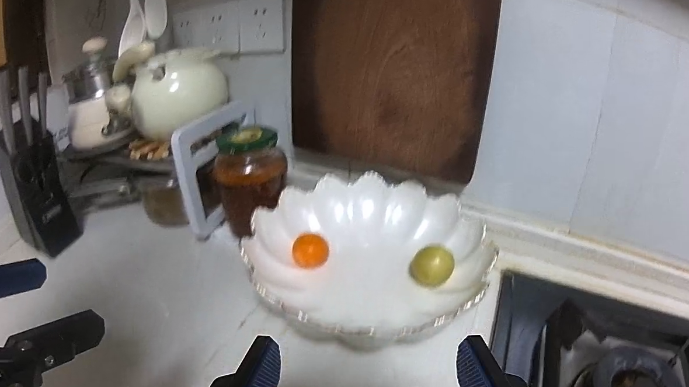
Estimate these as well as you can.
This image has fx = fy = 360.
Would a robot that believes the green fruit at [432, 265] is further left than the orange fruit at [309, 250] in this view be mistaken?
Yes
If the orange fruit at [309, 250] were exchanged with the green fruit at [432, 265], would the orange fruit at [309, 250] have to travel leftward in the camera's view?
No
